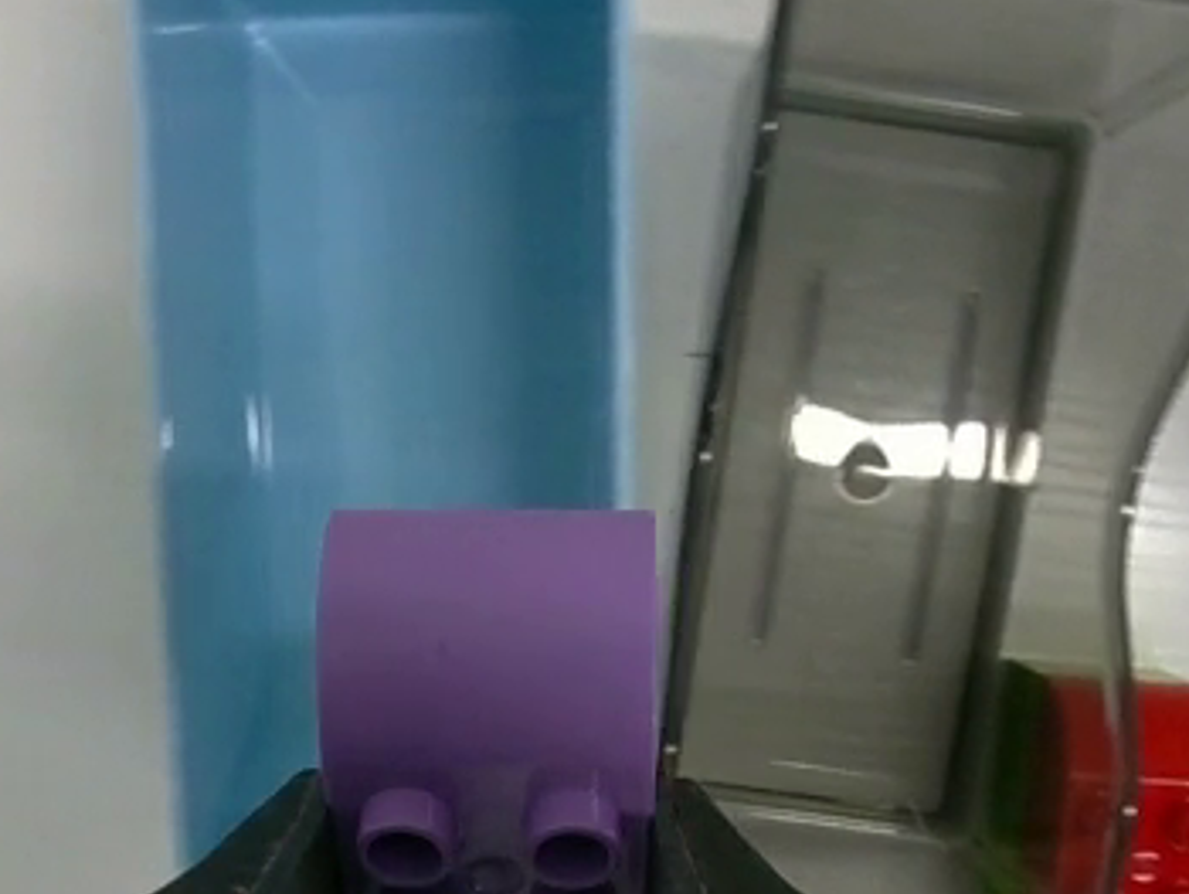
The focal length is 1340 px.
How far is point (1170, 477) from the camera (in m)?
0.274
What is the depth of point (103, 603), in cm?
27.7
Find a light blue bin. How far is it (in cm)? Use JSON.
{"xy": [378, 39], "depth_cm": 25.7}
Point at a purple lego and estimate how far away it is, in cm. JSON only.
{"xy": [490, 640], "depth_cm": 12.3}
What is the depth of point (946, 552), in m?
0.275
